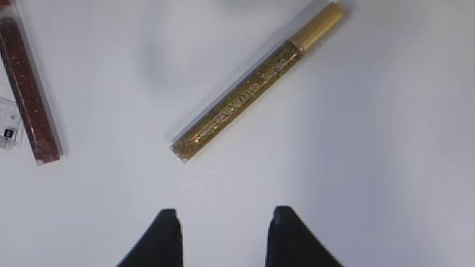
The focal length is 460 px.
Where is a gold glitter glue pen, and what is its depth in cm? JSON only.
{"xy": [288, 54], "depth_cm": 27.1}
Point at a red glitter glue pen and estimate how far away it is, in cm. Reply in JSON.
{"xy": [4, 19], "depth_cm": 28.2}
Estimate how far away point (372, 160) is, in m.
0.291
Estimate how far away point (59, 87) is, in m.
0.294
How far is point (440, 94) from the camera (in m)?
0.280
